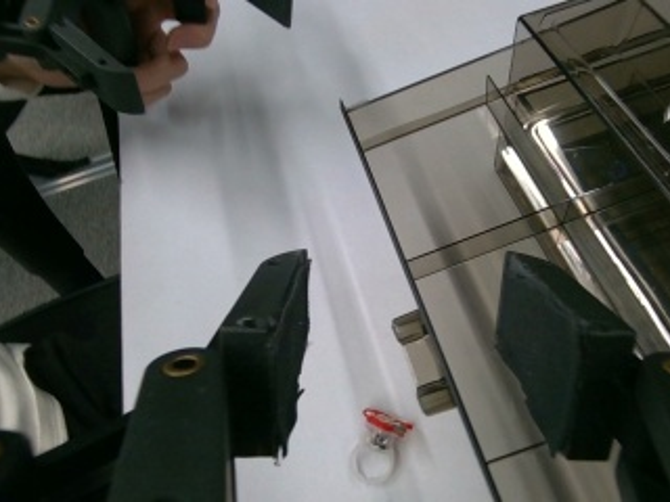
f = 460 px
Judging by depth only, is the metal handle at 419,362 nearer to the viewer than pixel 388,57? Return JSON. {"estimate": true}
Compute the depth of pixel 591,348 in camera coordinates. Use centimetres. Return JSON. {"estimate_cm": 7}
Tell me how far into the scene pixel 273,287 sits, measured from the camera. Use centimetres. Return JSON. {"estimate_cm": 9}
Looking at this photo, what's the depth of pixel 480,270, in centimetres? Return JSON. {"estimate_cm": 25}
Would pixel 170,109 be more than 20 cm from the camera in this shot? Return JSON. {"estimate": true}
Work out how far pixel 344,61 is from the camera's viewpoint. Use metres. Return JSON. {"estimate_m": 0.35}
